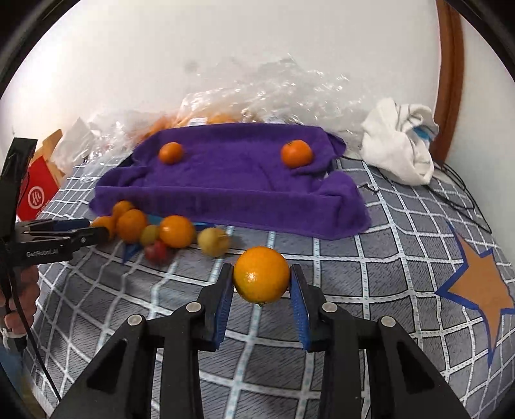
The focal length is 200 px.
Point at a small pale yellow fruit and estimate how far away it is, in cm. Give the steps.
Pixel: (213, 242)
Opposite edges: (202, 230), (224, 252)
Apparent span = sqrt((224 - 202)^2 + (252 - 230)^2) = 31 px
Actual span: about 2.8 cm
Depth = focal length * actual span / apparent span = 200 * 2.8 / 31 = 18.1 cm
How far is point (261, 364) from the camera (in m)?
0.106
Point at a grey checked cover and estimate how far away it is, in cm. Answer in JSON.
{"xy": [390, 269], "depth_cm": 14.7}
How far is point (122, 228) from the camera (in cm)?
17.5
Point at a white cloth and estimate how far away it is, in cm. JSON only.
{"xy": [392, 146], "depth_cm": 22.3}
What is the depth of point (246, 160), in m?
0.290
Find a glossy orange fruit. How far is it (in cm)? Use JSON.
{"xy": [295, 153], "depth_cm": 24.7}
